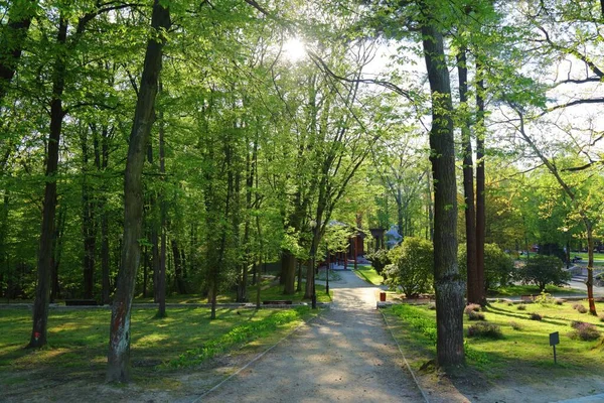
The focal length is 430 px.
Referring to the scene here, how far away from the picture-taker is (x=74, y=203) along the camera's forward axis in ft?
61.3

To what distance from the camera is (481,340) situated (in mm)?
11094

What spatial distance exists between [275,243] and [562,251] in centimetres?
4427

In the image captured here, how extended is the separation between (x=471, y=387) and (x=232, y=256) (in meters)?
12.3

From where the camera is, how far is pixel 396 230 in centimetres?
6197

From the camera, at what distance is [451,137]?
27.0ft

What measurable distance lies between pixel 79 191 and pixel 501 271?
2328 centimetres

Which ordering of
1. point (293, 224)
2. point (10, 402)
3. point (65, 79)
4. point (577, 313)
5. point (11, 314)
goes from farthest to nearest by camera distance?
point (293, 224) > point (11, 314) > point (577, 313) > point (65, 79) > point (10, 402)

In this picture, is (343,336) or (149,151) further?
(149,151)

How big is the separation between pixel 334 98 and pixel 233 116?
6.28 metres

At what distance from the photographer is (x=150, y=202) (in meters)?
24.2

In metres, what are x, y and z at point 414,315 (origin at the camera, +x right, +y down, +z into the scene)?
(4.05, 4.13, 15.42)

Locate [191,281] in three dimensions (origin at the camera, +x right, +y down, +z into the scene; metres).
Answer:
(-7.00, 5.08, 27.11)

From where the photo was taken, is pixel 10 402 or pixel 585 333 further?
pixel 585 333

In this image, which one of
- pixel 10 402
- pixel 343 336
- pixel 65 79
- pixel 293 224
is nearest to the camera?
pixel 10 402

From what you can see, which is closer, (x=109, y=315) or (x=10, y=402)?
(x=10, y=402)

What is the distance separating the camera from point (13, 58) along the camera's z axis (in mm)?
8758

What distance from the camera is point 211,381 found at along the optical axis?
7.41 meters

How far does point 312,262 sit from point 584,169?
12824 mm

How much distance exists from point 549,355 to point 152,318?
584 inches

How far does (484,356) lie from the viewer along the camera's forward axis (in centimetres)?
877

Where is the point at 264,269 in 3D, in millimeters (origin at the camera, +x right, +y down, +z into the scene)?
(-3958, 7124, 44781)

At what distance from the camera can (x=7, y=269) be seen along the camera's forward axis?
89.7ft
